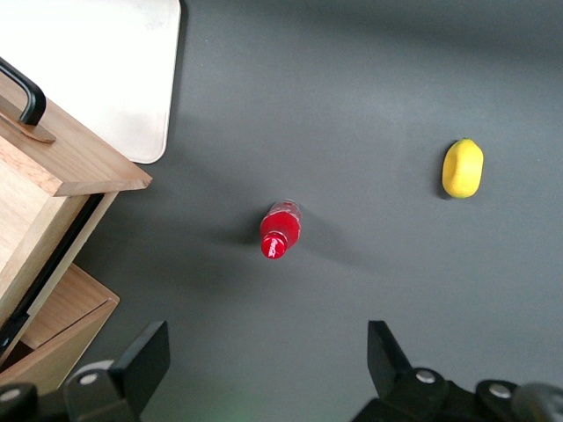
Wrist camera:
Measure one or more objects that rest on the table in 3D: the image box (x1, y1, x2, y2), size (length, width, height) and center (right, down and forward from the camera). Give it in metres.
- red bottle: [260, 200, 302, 259], [0.049, 0.043, 0.192], [0.002, 0.012, 0.464] m
- yellow lemon: [442, 138, 484, 198], [0.084, 0.045, 0.045], [0.268, -0.064, 0.503] m

